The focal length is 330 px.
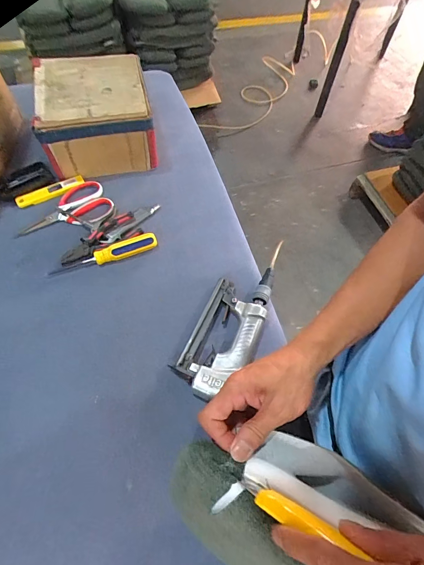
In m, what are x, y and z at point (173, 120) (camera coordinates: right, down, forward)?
(-0.096, -0.405, 0.814)

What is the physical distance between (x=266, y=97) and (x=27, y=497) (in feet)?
8.384

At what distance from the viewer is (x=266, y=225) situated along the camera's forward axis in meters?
1.614

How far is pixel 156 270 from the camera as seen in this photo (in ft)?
1.981

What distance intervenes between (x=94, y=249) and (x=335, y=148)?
63.02 inches

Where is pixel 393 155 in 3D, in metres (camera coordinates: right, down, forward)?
(0.967, -0.676, 1.738)

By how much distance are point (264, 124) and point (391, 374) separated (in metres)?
1.933

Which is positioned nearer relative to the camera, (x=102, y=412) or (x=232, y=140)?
(x=102, y=412)

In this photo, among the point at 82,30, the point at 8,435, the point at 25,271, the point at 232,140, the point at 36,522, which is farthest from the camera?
the point at 232,140

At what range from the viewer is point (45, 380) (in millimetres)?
504

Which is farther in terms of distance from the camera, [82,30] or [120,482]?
[82,30]

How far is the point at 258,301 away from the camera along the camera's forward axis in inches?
22.09

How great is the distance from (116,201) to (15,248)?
0.209 meters

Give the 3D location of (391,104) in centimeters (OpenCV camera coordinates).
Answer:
(113.8, -112.6, 206.4)

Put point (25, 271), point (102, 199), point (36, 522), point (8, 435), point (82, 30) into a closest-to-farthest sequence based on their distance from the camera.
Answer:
point (36, 522) → point (8, 435) → point (25, 271) → point (102, 199) → point (82, 30)

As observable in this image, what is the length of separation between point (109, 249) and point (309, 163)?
5.090 ft

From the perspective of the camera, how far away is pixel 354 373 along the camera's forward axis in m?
0.349

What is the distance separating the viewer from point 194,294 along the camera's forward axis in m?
0.589

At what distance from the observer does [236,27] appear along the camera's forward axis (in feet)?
7.663

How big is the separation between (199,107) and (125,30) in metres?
0.533

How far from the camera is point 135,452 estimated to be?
459mm

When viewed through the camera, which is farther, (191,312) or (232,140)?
(232,140)

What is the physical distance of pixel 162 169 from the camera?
28.45 inches
